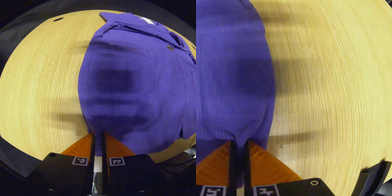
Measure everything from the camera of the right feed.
The distance between the lens and the point at (219, 190) is 64 millimeters.
Weighing the point at (214, 175) against the point at (244, 148) for camera distance, the nearer is the point at (214, 175).
Checking the point at (320, 124) against the point at (359, 75), the farther from the camera turns out to be the point at (359, 75).
In camera coordinates, the point at (322, 95) has a depth of 167 millimeters.
The estimated depth of the point at (306, 93) from the camera is 162 millimeters.
distance from the point at (214, 175) to the point at (219, 190) is roughly 22 millimeters
Taking depth into account, the point at (306, 93) and the point at (320, 124) are 40 millimeters apart.
